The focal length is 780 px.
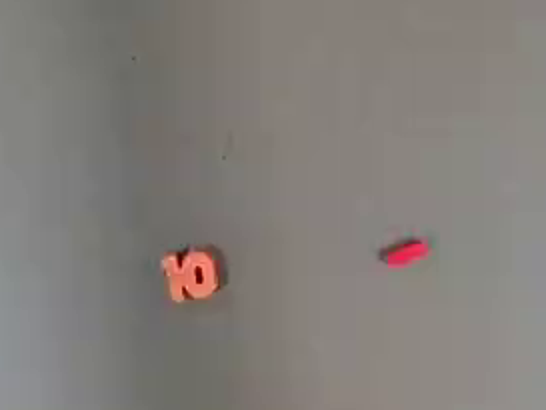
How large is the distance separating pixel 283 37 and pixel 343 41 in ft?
0.152

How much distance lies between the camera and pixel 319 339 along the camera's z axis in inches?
24.42

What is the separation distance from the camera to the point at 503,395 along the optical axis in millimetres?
608

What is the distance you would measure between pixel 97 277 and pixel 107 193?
0.222 ft

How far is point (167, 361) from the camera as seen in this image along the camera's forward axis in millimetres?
633

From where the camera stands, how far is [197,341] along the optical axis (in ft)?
2.065

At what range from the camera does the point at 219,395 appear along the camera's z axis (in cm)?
63.1

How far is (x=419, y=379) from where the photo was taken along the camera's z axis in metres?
0.614

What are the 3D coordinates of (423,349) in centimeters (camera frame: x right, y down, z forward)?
(12.2, 11.7, 61.3)

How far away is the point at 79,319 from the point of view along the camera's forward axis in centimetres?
63.6

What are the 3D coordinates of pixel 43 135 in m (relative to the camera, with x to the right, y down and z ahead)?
(-0.177, -0.054, 0.630)

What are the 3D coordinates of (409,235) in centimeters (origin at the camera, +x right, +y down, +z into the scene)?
(10.9, 2.4, 60.8)

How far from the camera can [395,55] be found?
1.969ft

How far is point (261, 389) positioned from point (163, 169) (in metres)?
0.193

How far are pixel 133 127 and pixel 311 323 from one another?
8.19 inches

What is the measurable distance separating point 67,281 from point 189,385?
5.03 inches

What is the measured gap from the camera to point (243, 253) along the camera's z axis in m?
0.622

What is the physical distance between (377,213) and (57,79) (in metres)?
0.269
